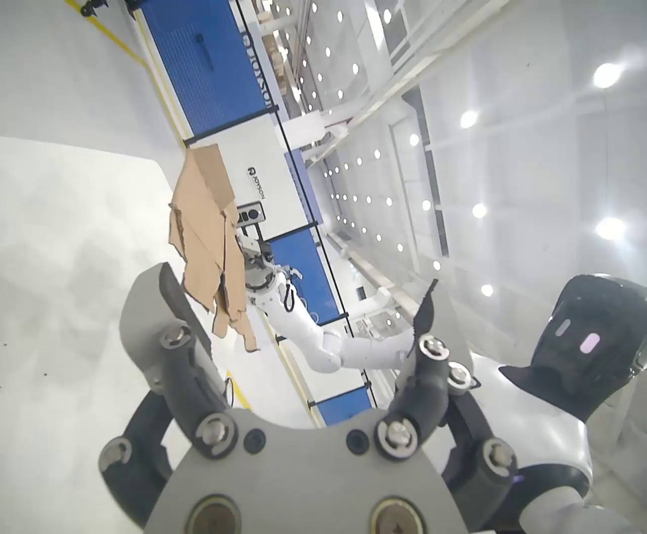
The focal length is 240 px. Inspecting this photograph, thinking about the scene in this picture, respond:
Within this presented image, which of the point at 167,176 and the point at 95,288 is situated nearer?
the point at 95,288

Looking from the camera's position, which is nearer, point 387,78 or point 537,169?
point 537,169

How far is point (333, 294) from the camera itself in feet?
10.882

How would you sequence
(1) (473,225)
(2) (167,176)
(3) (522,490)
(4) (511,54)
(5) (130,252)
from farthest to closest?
(1) (473,225) > (4) (511,54) > (2) (167,176) > (5) (130,252) > (3) (522,490)

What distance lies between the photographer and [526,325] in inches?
161.10

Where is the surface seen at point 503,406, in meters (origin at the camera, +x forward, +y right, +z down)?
(0.368, 0.313, 0.217)

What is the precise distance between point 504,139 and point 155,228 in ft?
15.959

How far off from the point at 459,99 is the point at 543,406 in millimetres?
5219

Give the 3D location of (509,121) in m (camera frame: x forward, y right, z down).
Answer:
(3.345, 2.965, -2.214)

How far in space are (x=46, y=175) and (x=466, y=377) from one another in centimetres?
51.0

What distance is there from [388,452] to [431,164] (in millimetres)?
5957

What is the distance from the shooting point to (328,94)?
6.459 meters

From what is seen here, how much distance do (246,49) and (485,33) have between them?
3489 mm

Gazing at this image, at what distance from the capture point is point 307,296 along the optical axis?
328.0 cm

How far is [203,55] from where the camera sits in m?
2.483

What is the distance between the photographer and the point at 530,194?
3432 millimetres

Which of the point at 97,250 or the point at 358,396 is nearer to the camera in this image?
the point at 97,250

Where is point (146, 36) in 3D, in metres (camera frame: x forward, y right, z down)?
(2.382, -1.765, -2.555)

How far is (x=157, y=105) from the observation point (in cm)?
231.1

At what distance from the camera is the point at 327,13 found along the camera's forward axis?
17.231 ft

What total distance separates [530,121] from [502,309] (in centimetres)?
319.0

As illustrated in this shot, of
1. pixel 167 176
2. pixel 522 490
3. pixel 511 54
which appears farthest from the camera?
pixel 511 54

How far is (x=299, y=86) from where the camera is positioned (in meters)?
6.490
